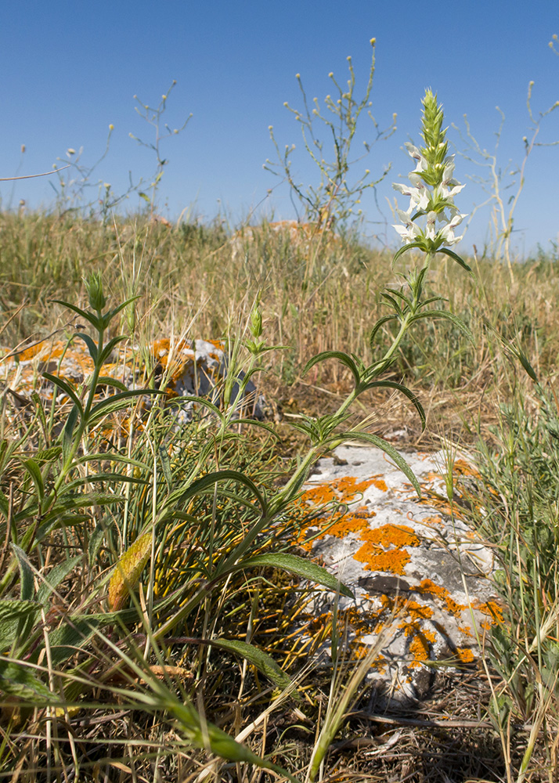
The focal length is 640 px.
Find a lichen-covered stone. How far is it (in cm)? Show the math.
Pixel: (400, 566)
Opposite edges: (355, 446), (430, 683)
Span in pixels = √((430 − 355)² + (683 − 446)²) = 249 px
Physical span ≈ 21.4 cm
Depth = focal length × physical span / span in pixels = 640 × 21.4 / 249 = 55.0 cm
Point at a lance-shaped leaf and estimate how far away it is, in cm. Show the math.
Pixel: (295, 569)
Opposite edges: (236, 563), (350, 589)
Span in pixels = √((350 − 236)² + (589 − 563)²) = 117 px
Physical span ≈ 7.2 cm
Depth = focal length × physical span / span in pixels = 640 × 7.2 / 117 = 39.4 cm
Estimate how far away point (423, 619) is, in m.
0.509
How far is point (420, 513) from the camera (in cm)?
61.5
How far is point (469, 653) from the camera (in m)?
0.489
